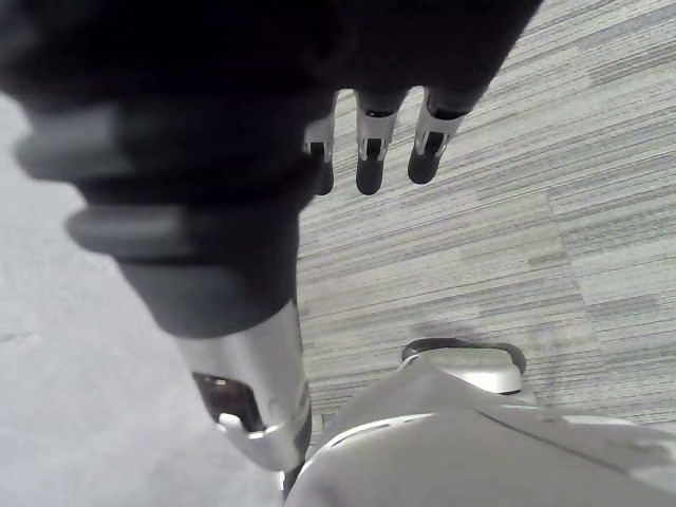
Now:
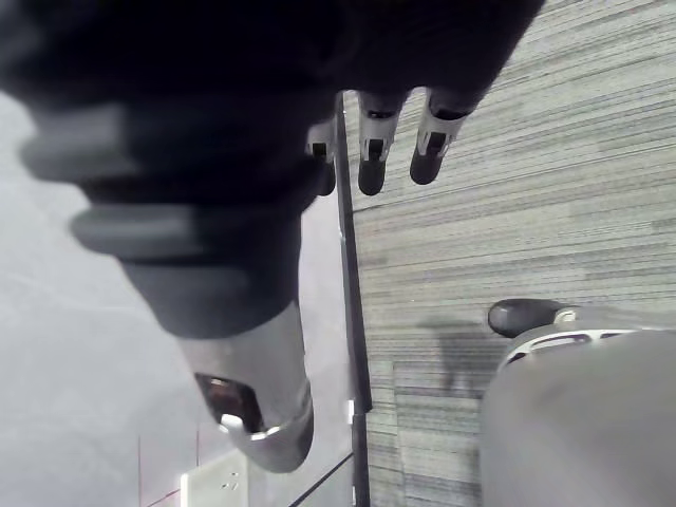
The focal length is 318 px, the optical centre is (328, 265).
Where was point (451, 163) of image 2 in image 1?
[359, 215]
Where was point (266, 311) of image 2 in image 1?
on the gripper
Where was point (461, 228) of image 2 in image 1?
[372, 276]
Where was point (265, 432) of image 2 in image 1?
on the gripper
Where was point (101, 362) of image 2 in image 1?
out of view
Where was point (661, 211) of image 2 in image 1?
[535, 250]
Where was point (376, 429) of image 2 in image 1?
hidden
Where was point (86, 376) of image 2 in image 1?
out of view
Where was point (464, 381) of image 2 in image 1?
hidden
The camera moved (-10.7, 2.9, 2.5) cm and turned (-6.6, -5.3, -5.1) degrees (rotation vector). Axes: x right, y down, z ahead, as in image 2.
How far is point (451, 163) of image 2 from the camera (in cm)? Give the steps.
In image 1: (359, 215)
Lens distortion: small
Without the rotation = (359, 215) rotated by (6.6, 5.3, 5.1) degrees = (396, 180)
Shift in x = 396 - 451 = -55 px
Pixels from centre = 396 - 328 = 68 px
Depth = (focal length * move right - pixels from centre * move ahead) / shift = (318 * (-10.7) - 68 * 2.5) / (-55) = (-3402.6 - 170) / (-55) = -3572.6 / (-55) = 65.0 cm
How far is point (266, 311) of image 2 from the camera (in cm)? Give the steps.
In image 1: it moves with the camera, so can't triangulate
Estimated depth ~ 6.3 cm
